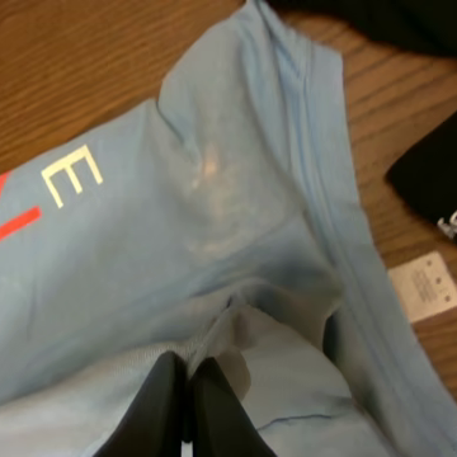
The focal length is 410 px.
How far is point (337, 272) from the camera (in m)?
0.195
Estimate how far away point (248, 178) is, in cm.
19.7
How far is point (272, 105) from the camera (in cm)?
20.1
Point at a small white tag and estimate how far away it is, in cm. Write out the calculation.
Location: (424, 284)
Edge pixels: (414, 260), (437, 313)
Apparent span = √((437 − 414)² + (313 − 260)²) = 58 px
Real span ≈ 2.6 cm
Distance = focal length × real span / apparent span = 410 × 2.6 / 58 = 18.4 cm
